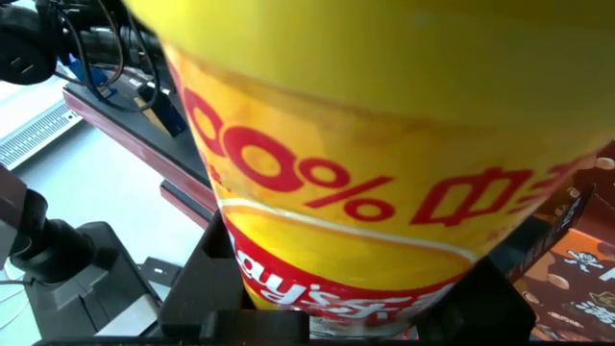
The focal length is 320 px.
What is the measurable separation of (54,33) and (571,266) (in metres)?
0.441

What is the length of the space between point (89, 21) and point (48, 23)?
0.107 feet

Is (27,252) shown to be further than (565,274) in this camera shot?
Yes

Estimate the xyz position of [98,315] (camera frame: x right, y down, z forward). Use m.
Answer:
(-0.295, 0.204, 0.441)

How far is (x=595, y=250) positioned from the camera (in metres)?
0.157

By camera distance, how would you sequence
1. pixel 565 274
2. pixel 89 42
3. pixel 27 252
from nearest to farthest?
pixel 565 274 → pixel 89 42 → pixel 27 252

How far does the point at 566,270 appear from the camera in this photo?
7.05 inches

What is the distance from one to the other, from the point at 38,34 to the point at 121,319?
1.185 feet

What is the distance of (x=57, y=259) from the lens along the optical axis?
0.460 metres

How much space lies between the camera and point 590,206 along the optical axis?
162 millimetres

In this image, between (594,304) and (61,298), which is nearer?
(594,304)

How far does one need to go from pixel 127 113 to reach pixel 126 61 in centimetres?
24.2

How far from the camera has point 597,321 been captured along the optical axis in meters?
0.195

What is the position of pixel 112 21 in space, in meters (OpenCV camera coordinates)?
(-0.182, -0.142, 0.294)

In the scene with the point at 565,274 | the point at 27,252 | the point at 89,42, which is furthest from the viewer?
the point at 27,252

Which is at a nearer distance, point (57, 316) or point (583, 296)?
point (583, 296)

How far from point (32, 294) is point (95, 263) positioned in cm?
9.4

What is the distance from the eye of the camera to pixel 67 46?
30.3 cm

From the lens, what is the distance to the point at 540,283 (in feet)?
0.667

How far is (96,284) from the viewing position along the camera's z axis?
18.53 inches

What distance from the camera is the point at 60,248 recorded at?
1.512 feet

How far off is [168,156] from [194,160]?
45mm

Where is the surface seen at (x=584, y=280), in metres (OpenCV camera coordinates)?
(0.157, 0.061, 0.176)
